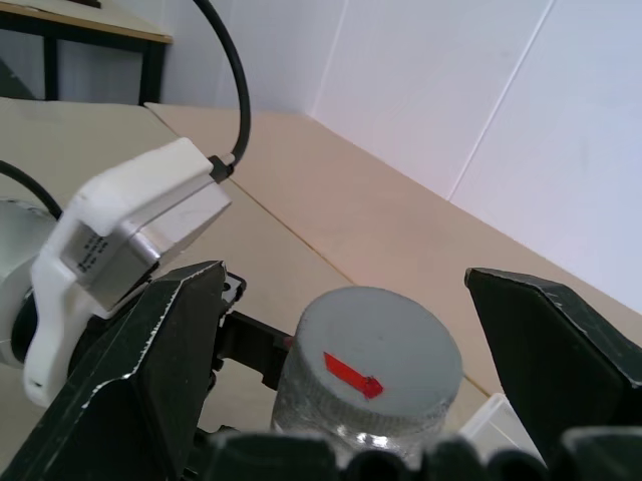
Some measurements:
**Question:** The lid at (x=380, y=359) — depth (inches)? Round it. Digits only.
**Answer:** 4

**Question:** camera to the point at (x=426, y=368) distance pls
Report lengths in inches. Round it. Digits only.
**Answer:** 4

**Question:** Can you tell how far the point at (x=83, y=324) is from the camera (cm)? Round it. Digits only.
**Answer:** 12

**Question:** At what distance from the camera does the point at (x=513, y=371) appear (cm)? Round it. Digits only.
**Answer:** 8

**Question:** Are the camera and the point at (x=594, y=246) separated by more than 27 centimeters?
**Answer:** yes

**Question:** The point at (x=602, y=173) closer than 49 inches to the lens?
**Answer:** yes

